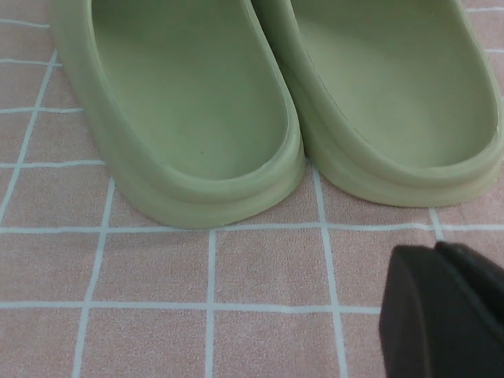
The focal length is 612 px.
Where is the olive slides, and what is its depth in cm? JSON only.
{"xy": [270, 58], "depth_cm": 29.2}
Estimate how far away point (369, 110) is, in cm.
28.8
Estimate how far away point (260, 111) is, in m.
0.284
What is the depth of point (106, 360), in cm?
23.0
